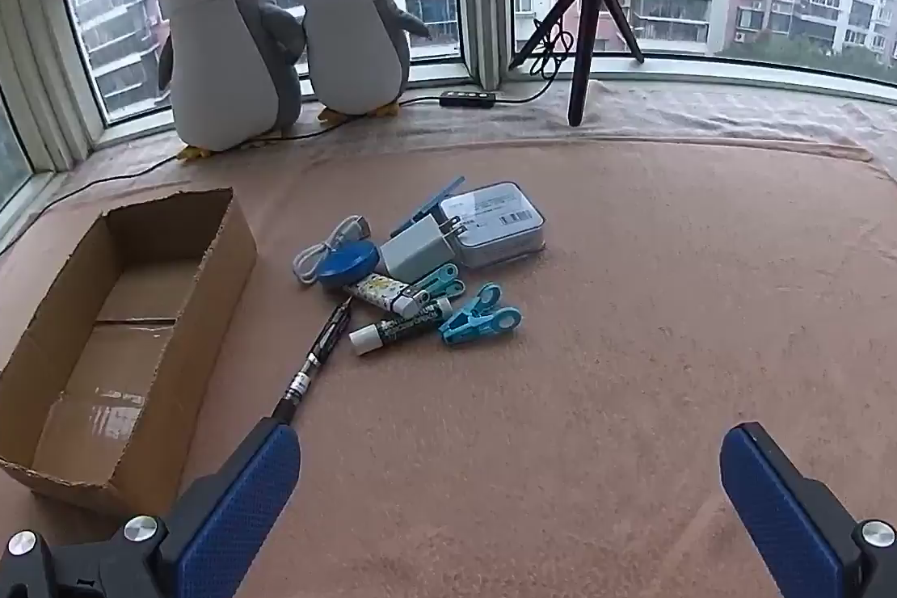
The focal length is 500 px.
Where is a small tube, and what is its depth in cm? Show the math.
Position in the image: (386, 332)
Endpoints: (351, 345), (452, 308)
Apparent size = sqrt((452 - 351)^2 + (345 - 308)^2) = 108 px
Actual size: about 7.1 cm
Depth = focal length * actual size / apparent size = 500 * 7.1 / 108 = 32.9 cm
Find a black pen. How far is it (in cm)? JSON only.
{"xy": [337, 322], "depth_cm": 33.1}
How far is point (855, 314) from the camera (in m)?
0.329
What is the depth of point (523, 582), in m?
0.215
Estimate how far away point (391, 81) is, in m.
0.556
